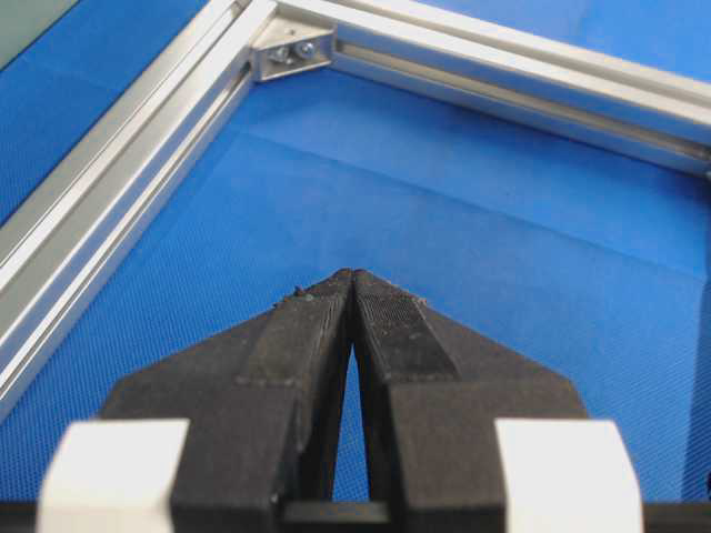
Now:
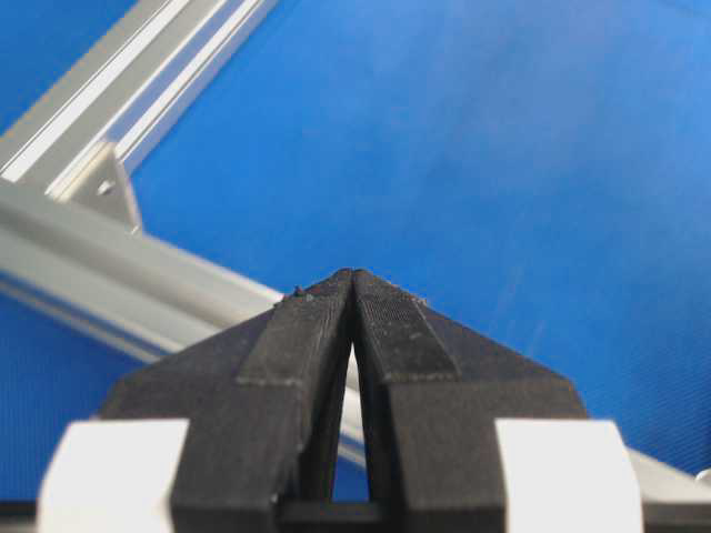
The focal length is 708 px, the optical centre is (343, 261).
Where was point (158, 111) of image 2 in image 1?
out of view
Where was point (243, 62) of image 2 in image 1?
[68, 361]
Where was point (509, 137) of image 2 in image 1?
hidden
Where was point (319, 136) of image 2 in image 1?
hidden
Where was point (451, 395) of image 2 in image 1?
on the gripper
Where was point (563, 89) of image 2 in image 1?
hidden
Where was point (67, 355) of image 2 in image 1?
out of view
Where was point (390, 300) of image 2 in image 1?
on the gripper
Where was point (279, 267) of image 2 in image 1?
out of view
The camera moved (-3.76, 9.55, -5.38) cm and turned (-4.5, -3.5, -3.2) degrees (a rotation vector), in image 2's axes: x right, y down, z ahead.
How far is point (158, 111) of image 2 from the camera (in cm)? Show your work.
Match in image 1: out of view, so can't triangulate
Depth: about 27.1 cm
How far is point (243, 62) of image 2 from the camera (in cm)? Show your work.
Match in image 1: (68, 361)
Lens distortion: small
Corrected for the turn = (68, 361) rotated by (4.5, 3.5, 3.2) degrees = (115, 289)
Disparity in y = 289 - 62 = 227 px
Pixels from centre = 289 - 261 = 28 px
Depth = (focal length * move down - pixels from centre * move ahead) / disparity = (708 * 9.55 - 28 * (-5.38)) / 227 = (6761.4 - (-150.64)) / 227 = 6912.04 / 227 = 30.4 cm
